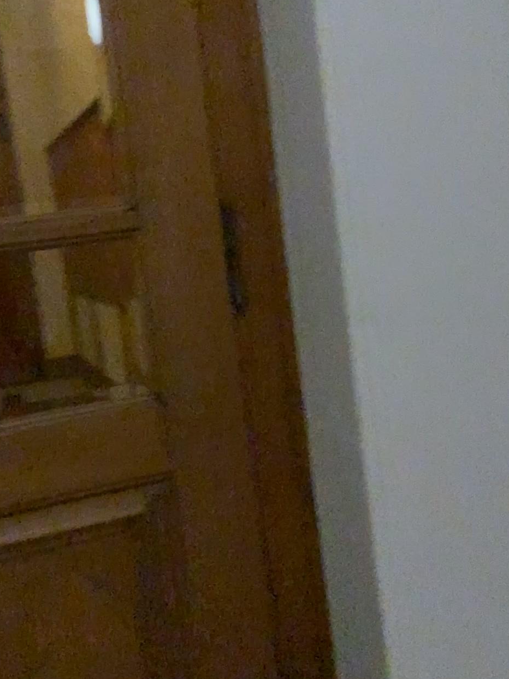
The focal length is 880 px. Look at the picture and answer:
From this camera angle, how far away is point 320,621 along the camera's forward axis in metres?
1.83

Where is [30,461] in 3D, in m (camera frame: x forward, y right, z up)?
(1.63, -0.42, -0.23)

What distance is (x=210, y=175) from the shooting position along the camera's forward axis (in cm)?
172

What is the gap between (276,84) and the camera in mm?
1613

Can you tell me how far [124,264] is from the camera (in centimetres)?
166

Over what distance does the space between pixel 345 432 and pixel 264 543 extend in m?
0.36

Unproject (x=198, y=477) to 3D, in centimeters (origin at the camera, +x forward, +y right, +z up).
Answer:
(176, -11, -28)

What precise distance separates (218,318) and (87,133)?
1.45 ft

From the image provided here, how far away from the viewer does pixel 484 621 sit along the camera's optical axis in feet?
5.71

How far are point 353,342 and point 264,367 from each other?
0.27 metres

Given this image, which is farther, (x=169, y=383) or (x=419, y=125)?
(x=169, y=383)

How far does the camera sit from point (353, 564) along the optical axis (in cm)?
169

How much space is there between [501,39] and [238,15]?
19.5 inches

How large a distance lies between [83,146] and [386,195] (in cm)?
57

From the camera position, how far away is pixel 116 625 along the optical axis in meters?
1.74

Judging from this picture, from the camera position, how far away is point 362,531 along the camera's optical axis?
5.37ft

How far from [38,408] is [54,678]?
0.52m

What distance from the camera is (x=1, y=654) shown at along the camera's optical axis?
166 cm

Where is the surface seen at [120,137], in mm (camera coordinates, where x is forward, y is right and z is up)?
(1636, -254, 382)
